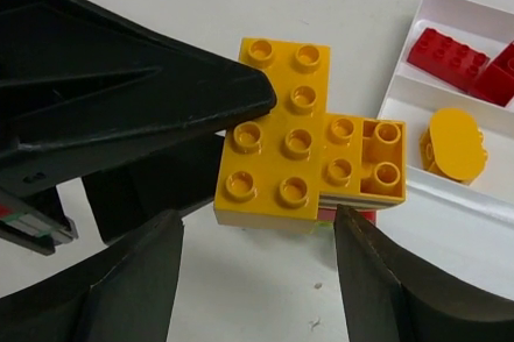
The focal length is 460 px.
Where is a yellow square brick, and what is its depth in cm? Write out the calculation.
Location: (363, 165)
Endpoints: (322, 161), (405, 161)
Span in the image = 405 - 322 = 83 px
True span ≈ 2.8 cm
Distance from the camera = focal length · true span / span in the image = 460 · 2.8 / 83 = 15.5 cm
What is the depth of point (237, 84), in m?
0.141
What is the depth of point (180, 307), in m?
0.332
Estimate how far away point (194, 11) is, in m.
0.456
